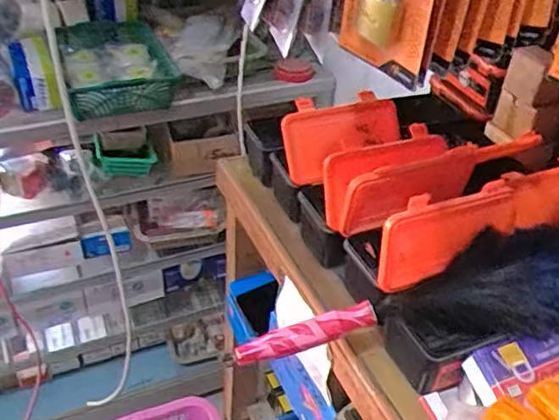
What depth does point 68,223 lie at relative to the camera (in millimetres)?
1402

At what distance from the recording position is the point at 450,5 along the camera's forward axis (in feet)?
1.058

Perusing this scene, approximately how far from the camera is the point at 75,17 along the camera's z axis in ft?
4.081

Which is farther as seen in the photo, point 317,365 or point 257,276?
point 257,276

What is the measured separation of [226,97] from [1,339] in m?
0.857

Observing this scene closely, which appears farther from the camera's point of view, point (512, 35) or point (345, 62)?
point (345, 62)

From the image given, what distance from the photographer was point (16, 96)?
3.649 ft

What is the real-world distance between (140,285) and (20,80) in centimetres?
64.4

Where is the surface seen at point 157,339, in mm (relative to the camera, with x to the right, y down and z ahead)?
(-372, 392, 1772)

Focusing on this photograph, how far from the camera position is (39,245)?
1383mm

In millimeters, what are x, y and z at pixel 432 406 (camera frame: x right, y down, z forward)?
(133, 171, 509)

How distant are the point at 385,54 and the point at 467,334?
0.279 meters

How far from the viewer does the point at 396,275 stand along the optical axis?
51.4 centimetres

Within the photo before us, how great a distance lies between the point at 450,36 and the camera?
33.5cm

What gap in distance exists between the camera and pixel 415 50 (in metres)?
0.325

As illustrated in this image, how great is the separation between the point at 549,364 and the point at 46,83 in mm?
962

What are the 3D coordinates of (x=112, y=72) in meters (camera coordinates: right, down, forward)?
(-0.328, -0.270, 1.145)

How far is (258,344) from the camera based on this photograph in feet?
1.588

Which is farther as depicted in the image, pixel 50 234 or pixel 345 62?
pixel 50 234

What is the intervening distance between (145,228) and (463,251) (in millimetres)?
1079

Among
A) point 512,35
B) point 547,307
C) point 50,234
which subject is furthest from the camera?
point 50,234

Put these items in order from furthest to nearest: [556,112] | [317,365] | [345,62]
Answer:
[345,62] → [556,112] → [317,365]

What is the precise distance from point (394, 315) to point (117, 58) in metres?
0.939
